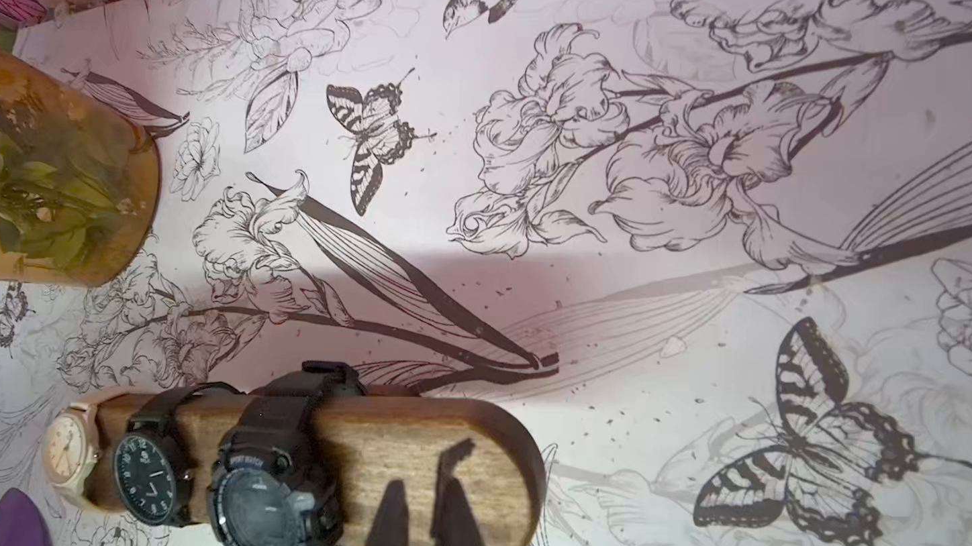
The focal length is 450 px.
**If this image were shown on a transparent display and viewed from its back, is the beige watch at (66, 446) to the right or left of the black sport watch at (268, 501)? Format: JSON**
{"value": "right"}

**With only leftward moves allowed in the camera's view, which of the beige watch at (66, 446) or the black sport watch at (268, 501) should be moved to close the gap between them? Format: JSON**
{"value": "the black sport watch"}

**Was the camera aimed too far left to have the black analog watch at (149, 479) centred? Format: JSON**
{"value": "no"}

